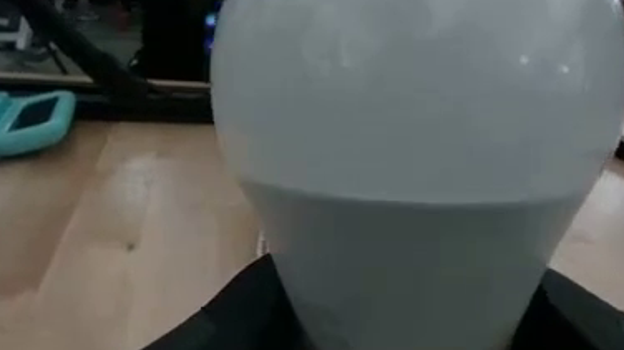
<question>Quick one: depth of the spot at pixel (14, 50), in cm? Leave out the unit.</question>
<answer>316.1</answer>
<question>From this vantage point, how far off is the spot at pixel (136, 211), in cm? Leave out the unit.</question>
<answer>34.7</answer>
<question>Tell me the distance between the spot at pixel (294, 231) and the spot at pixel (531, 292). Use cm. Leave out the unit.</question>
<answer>3.6</answer>
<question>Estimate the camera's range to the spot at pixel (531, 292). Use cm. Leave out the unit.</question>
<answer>7.6</answer>
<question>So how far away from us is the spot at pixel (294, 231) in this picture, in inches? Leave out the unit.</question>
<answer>2.7</answer>
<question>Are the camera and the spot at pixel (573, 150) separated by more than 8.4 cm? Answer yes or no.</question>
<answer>No</answer>
